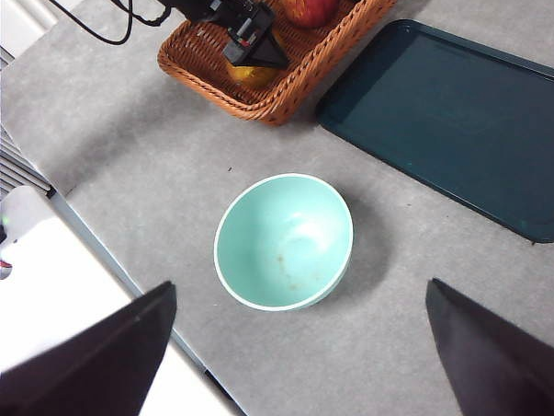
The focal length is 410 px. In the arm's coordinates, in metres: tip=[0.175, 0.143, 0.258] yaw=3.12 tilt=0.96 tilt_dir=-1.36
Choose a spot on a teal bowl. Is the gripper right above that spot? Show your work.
Teal bowl: pixel (285, 236)
Going straight down, the gripper lands at: (395, 390)
Offset right in the image ≈ -0.088 m
Offset up in the image ≈ 0.136 m
Image right, in the arm's axes = (cos(yaw), sin(yaw)) = (cos(3.12), sin(3.12)) = (-1.000, 0.022)
Image up, in the arm's axes = (-sin(yaw), cos(yaw)) = (-0.022, -1.000)
Move = offset right * image right + offset up * image up = -0.088 * (-1.000, 0.022) + 0.136 * (-0.022, -1.000) = (0.085, -0.138) m
Goal = tip + move = (0.175, 0.143) + (0.085, -0.138) = (0.260, 0.005) m
Length of the move = sqrt(0.085^2 + (-0.138)^2) = 0.162 m
Lined up (within 0.02 m)? 0.162 >= 0.02, so no
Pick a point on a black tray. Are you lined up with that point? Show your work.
Black tray: pixel (484, 123)
Going straight down, the gripper lands at: (395, 390)
Offset right in the image ≈ 0.109 m
Offset up in the image ≈ 0.223 m
Image right, in the arm's axes = (cos(yaw), sin(yaw)) = (cos(3.12), sin(3.12)) = (-1.000, 0.022)
Image up, in the arm's axes = (-sin(yaw), cos(yaw)) = (-0.022, -1.000)
Move = offset right * image right + offset up * image up = 0.109 * (-1.000, 0.022) + 0.223 * (-0.022, -1.000) = (-0.114, -0.221) m
Goal = tip + move = (0.175, 0.143) + (-0.114, -0.221) = (0.061, -0.078) m
Length of the move = sqrt((-0.114)^2 + (-0.221)^2) = 0.249 m
Lined up (within 0.02 m)? 0.249 >= 0.02, so no
